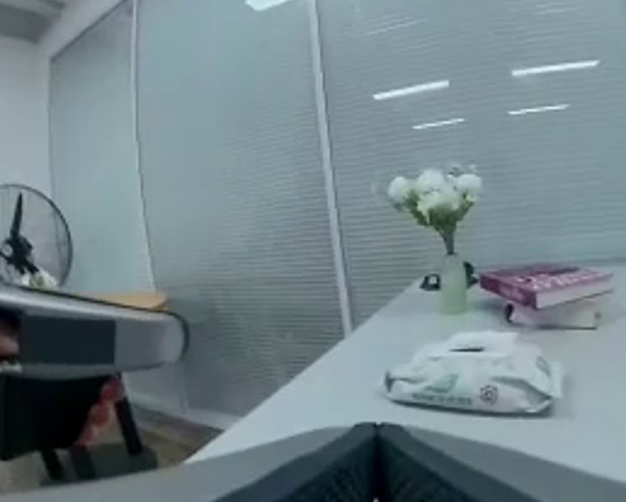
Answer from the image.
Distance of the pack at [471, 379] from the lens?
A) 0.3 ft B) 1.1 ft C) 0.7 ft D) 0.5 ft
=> B
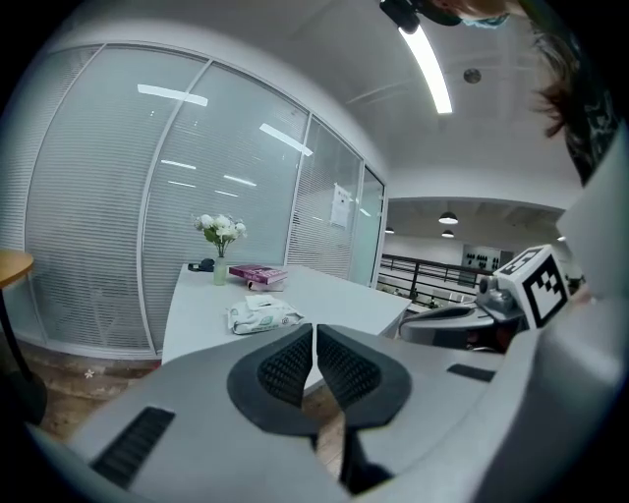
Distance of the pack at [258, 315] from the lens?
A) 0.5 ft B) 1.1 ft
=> B
